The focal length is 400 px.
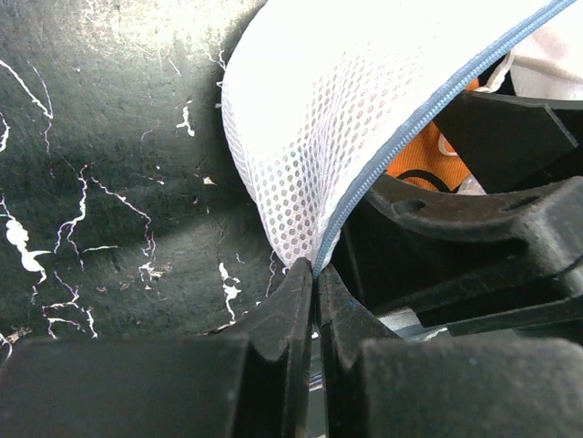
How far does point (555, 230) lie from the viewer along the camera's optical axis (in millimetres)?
68

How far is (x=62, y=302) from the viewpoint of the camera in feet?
0.728

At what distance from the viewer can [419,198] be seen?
11.2 cm

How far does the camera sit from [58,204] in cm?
20.9

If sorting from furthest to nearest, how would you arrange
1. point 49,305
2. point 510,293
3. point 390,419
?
point 49,305 → point 510,293 → point 390,419

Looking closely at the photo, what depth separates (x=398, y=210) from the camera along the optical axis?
11.0 cm

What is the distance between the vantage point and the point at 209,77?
0.717 ft

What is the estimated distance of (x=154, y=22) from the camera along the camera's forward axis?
7.96 inches

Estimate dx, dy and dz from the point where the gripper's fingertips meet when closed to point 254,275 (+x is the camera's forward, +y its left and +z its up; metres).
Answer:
(0.111, 0.033, -0.018)

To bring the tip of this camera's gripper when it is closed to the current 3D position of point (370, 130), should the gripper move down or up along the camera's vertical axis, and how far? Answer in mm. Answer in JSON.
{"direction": "up", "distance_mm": 47}

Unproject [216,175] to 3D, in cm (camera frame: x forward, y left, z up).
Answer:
(23.4, 4.3, 2.5)

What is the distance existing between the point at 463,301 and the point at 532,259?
0.025 metres

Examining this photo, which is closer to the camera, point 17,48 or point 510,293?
point 510,293

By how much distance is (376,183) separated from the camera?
0.415 feet

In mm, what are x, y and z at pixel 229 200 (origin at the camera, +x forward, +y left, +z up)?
(241, 37, 11)

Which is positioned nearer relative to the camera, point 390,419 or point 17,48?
point 390,419

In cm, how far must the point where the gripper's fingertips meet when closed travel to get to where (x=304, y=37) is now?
10.1

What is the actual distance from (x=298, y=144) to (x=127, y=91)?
0.106 m

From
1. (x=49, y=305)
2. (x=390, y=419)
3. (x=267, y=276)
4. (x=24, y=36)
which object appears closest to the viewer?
(x=390, y=419)

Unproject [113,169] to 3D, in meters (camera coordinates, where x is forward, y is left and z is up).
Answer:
(0.214, 0.093, 0.026)

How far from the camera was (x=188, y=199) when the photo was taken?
0.232m

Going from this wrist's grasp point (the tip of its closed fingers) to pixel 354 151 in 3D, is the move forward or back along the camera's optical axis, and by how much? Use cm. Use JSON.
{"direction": "back", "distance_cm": 2.4}

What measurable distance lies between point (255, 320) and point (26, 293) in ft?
0.592

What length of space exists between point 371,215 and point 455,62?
52 millimetres

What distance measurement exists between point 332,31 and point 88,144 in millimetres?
134

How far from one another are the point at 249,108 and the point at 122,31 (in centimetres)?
7.9

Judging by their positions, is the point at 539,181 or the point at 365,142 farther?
the point at 539,181
